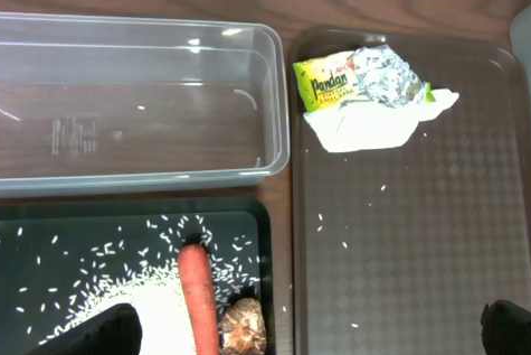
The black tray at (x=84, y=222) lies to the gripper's left.
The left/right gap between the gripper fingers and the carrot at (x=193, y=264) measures eleven centimetres to the left.
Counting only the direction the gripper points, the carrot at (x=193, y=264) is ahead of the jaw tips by twenty centimetres.
